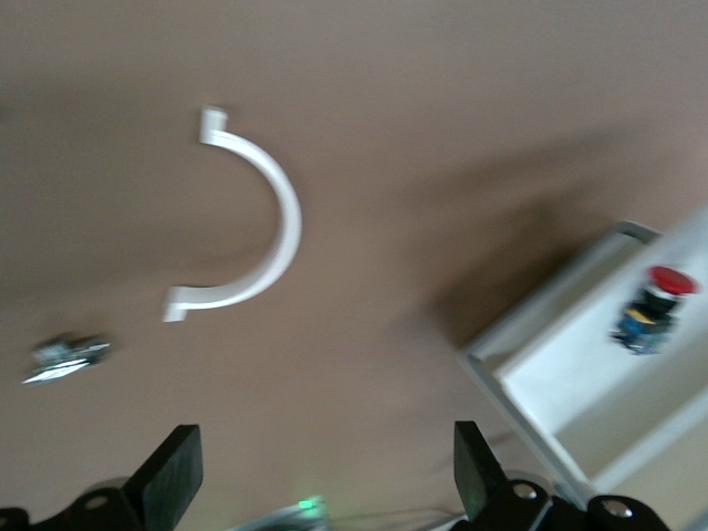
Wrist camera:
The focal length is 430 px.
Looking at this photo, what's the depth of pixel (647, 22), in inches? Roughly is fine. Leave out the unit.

17

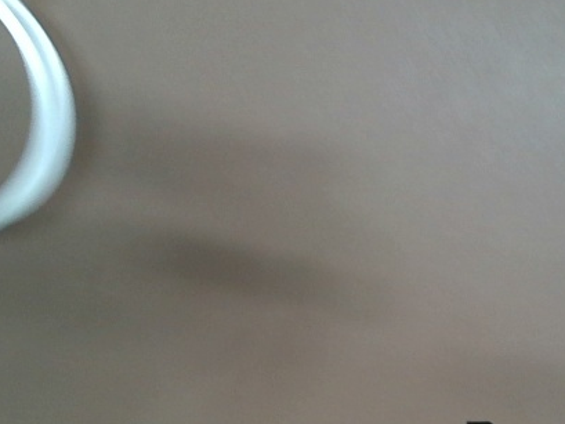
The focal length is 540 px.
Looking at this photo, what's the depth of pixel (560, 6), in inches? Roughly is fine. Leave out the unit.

12

